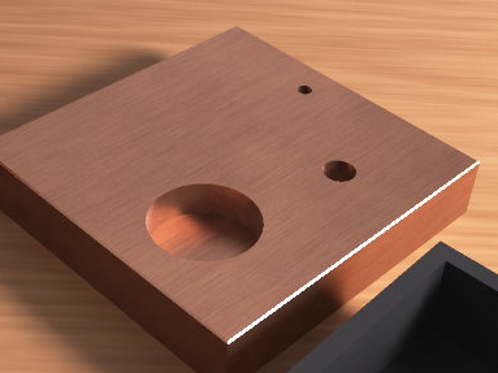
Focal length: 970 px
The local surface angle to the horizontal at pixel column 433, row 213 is 90 degrees.
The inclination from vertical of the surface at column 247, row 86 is 90 degrees.
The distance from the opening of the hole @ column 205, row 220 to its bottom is 1.0 cm.
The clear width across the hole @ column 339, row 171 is 0.9 cm.
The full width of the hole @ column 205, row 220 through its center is 3.0 cm.
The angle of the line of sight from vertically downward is 51 degrees.
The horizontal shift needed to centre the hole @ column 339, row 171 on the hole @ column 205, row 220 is 4.3 cm.
